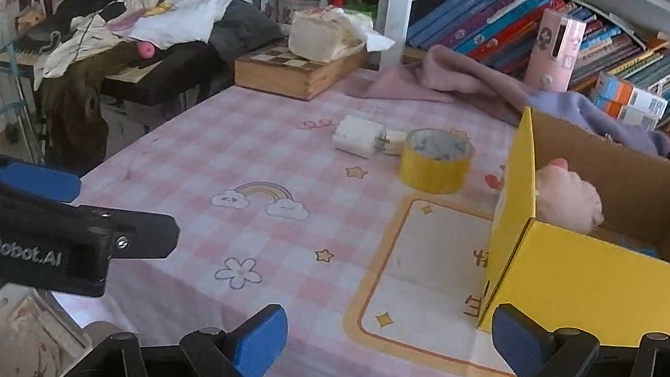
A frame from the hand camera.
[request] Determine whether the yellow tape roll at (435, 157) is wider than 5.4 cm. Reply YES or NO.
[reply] YES
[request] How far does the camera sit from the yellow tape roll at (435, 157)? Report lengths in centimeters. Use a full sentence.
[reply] The yellow tape roll at (435, 157) appears at a camera distance of 45.9 cm.
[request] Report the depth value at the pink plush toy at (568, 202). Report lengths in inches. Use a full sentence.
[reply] Looking through the camera, the pink plush toy at (568, 202) is about 15.0 in away.
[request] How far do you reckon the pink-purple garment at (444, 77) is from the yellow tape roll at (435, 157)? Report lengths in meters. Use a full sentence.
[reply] The 3D distance between the pink-purple garment at (444, 77) and the yellow tape roll at (435, 157) comes to 0.244 m.
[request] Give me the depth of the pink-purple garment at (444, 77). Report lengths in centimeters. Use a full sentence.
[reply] The estimated depth of the pink-purple garment at (444, 77) from the camera is 63.8 cm.
